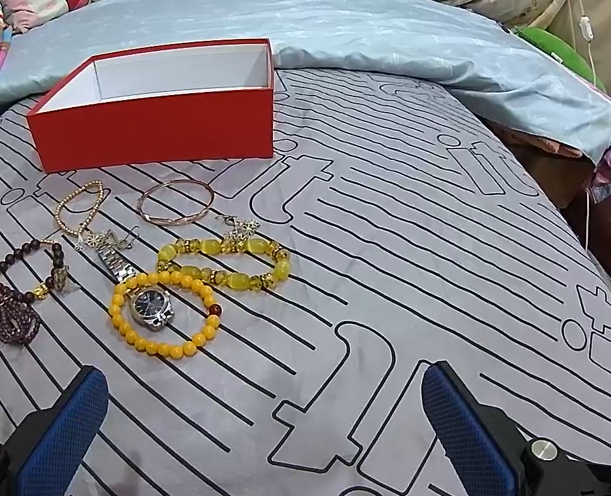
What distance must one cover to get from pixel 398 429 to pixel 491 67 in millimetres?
626

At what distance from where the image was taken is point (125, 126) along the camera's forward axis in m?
0.300

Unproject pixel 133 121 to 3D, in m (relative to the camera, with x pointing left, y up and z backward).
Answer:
(0.144, 0.110, -0.298)

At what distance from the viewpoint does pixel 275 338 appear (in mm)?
216

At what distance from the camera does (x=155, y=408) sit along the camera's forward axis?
17.8cm

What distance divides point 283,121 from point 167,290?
9.19 inches

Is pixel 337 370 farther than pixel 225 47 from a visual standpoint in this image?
No

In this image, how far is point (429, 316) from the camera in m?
0.232

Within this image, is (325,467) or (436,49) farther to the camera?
(436,49)

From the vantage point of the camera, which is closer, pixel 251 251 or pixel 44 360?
pixel 44 360

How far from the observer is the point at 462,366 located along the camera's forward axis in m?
0.208

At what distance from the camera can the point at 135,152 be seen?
0.321 metres

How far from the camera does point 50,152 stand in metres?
0.302

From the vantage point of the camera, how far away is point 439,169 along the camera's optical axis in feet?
1.131

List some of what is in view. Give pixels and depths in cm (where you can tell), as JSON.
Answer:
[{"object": "yellow stone bracelet", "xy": [225, 264]}, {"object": "dark purple bead bracelet", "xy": [11, 314]}, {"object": "orange bead bracelet", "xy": [162, 342]}, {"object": "silver watch", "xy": [150, 308], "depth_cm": 21.7}, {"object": "gold bead chain", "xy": [77, 210]}, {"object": "rose-gold bangle", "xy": [175, 204]}]

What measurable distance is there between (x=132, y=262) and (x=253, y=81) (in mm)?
313

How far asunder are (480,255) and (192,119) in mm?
254

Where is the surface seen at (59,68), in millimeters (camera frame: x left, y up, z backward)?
(356, 273, -451)
